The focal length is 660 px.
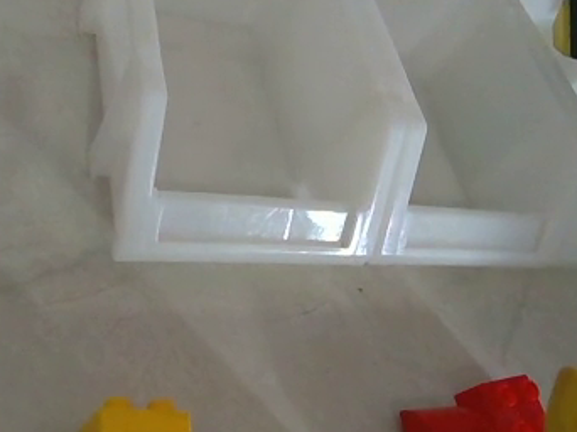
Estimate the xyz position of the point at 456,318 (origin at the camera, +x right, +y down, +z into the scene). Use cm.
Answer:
(8.6, 5.2, 36.2)

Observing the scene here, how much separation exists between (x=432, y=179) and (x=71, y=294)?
23.1 centimetres

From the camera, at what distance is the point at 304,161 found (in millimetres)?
346

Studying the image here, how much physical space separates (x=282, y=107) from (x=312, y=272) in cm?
9.7

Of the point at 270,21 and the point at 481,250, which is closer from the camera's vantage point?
the point at 481,250

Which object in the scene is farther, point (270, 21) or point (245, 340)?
point (270, 21)

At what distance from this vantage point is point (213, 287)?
0.980ft

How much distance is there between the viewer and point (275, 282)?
0.317 meters

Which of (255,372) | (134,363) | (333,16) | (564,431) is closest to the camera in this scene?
(564,431)

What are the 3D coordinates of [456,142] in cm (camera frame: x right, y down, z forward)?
(10.3, -4.7, 42.5)

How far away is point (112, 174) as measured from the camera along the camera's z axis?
0.286m

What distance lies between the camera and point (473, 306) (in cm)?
37.2

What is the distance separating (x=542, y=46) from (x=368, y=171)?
0.533ft

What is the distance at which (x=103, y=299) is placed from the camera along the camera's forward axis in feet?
0.886

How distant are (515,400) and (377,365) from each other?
0.062 m

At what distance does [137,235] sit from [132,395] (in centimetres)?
6.2

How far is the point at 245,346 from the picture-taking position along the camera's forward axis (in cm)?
29.2

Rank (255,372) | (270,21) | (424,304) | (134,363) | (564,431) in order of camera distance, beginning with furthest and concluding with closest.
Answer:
1. (270,21)
2. (424,304)
3. (255,372)
4. (134,363)
5. (564,431)

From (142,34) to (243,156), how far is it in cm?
11.1

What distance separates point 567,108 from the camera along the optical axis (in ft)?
1.198

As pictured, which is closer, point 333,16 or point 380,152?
point 380,152

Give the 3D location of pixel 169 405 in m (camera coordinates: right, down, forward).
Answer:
(-0.041, 0.065, 0.232)

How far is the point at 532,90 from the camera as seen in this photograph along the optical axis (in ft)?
1.244
